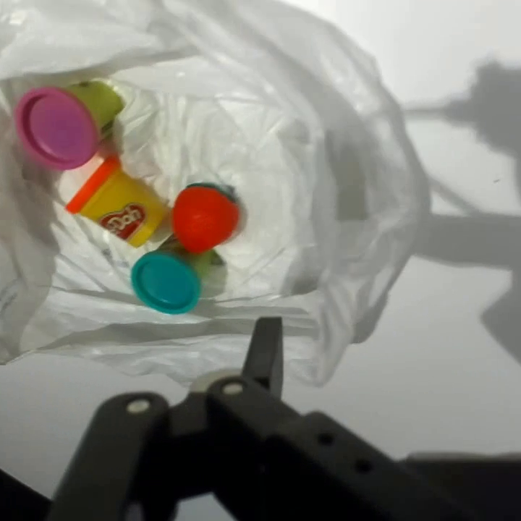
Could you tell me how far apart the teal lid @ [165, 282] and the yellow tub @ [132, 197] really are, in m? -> 0.064 metres
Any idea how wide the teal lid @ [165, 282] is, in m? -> 0.052 metres
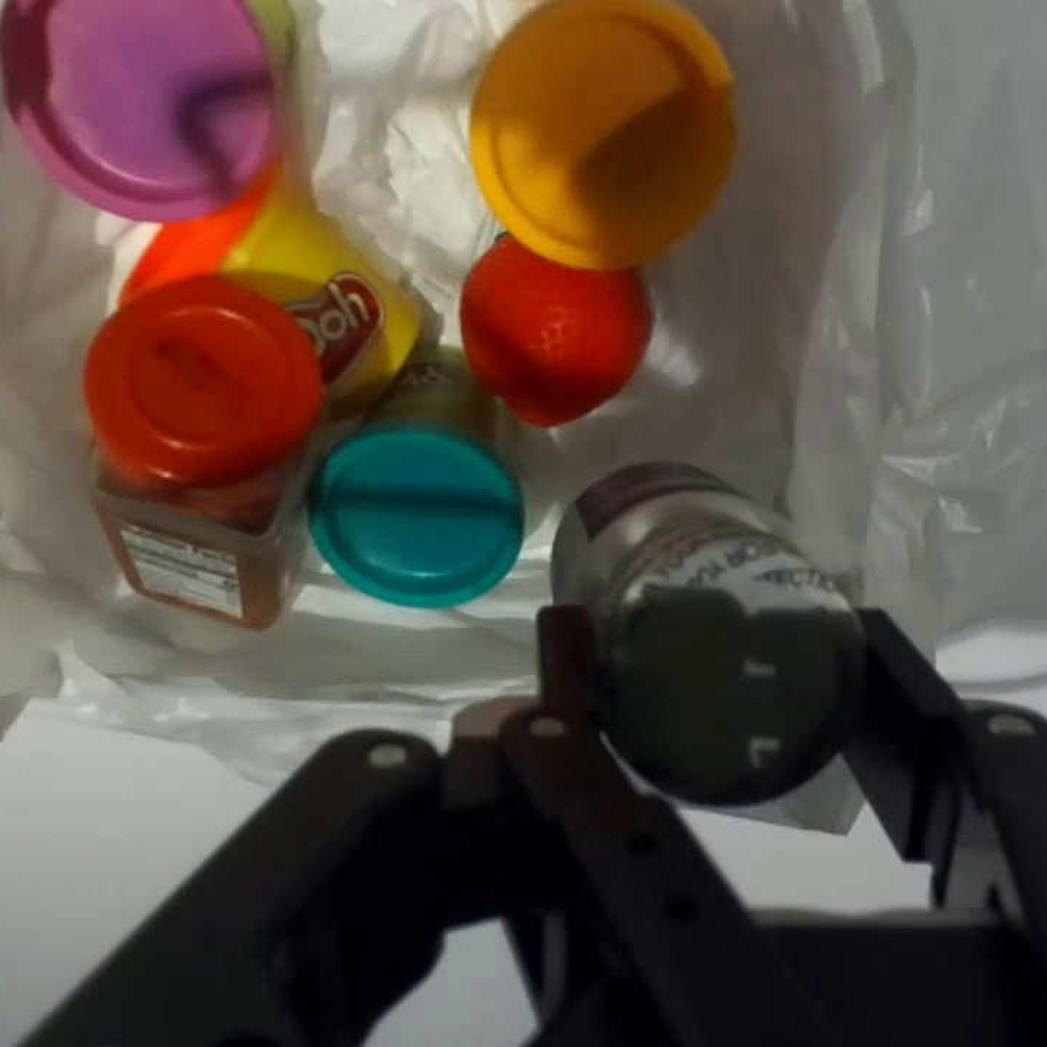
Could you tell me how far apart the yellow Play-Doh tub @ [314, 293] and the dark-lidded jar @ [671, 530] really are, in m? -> 0.113 metres
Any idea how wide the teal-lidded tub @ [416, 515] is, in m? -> 0.046 metres
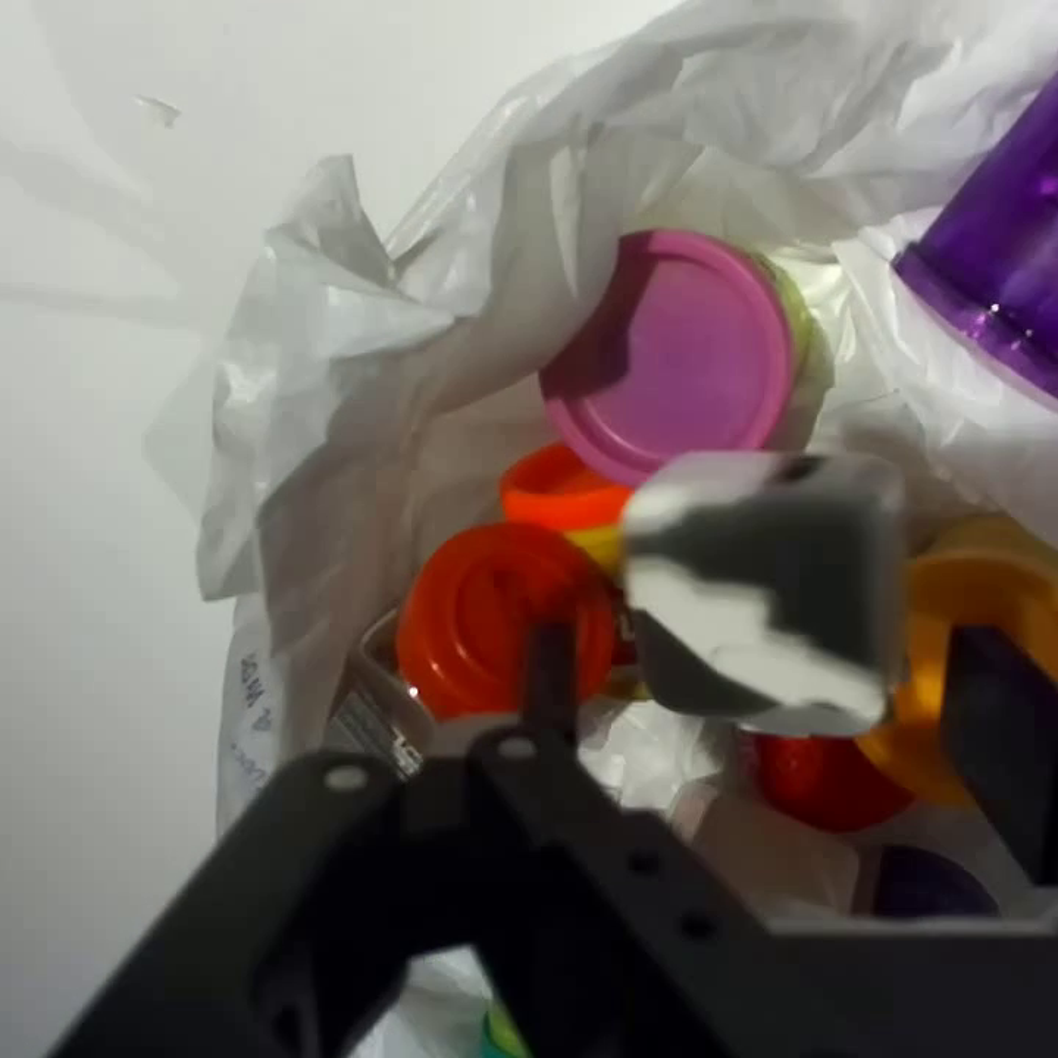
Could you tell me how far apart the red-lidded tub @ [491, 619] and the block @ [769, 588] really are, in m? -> 0.065 metres
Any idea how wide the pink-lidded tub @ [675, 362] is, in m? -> 0.042 metres
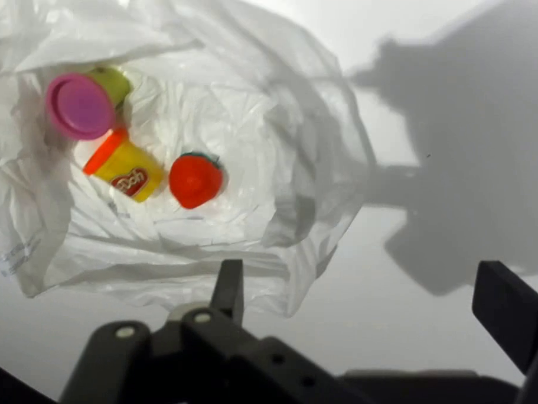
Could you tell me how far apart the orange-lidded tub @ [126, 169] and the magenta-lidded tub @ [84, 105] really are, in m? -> 0.062 metres
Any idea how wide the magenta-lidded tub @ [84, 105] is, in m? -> 0.058 metres
